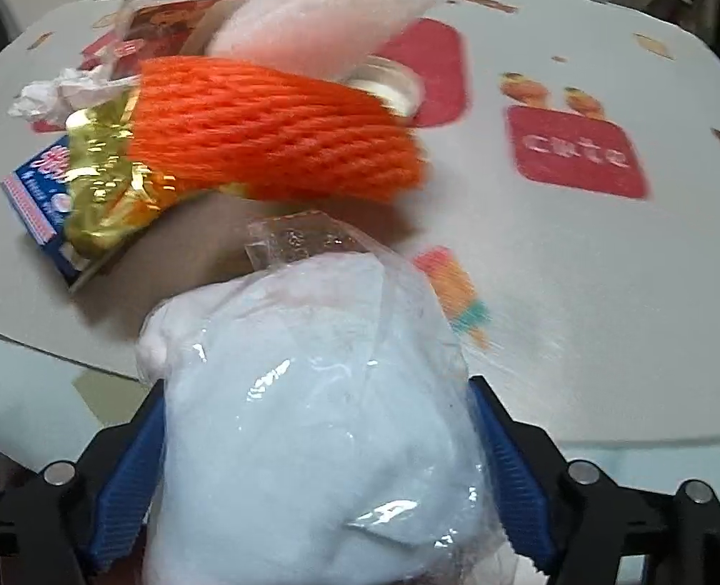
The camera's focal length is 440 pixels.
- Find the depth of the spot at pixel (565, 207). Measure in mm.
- 220mm
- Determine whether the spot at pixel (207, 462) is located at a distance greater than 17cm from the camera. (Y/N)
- N
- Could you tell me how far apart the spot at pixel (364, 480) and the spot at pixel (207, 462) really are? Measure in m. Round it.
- 0.03m
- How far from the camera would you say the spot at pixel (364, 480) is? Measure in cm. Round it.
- 8cm
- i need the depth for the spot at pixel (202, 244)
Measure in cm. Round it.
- 21cm
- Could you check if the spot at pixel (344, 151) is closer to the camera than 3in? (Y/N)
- N
